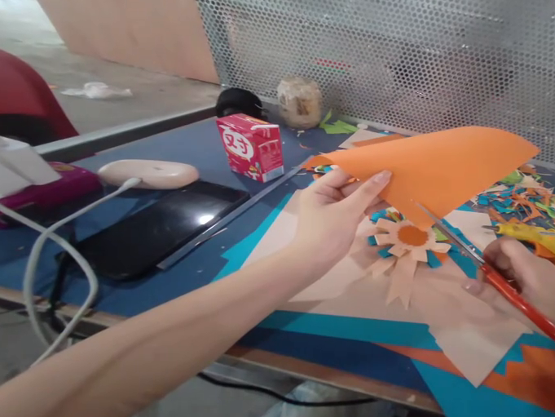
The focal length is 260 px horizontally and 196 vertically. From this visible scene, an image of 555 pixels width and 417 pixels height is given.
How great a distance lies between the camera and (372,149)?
8.22 inches

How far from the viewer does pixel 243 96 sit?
1.809ft

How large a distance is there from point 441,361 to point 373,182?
0.207 meters

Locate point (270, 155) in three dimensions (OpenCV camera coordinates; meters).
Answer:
(-0.009, -0.098, 0.397)

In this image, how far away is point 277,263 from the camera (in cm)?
21.2

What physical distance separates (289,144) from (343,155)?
1.080 ft

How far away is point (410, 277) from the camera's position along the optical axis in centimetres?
25.6

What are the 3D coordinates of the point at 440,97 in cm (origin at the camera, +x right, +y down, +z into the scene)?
(60.2, -59.0, 84.7)

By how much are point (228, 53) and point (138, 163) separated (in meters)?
0.440

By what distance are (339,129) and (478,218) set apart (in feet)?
1.347

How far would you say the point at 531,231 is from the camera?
0.257m

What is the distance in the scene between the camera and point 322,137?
1.819 ft

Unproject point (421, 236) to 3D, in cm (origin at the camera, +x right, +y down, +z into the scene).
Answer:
(17.1, 5.0, 29.2)

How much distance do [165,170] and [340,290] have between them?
11.97 inches

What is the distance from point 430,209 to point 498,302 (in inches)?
4.19

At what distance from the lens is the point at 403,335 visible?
21.7 cm

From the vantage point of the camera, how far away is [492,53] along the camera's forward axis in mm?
904

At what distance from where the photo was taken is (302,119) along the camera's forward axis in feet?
1.851
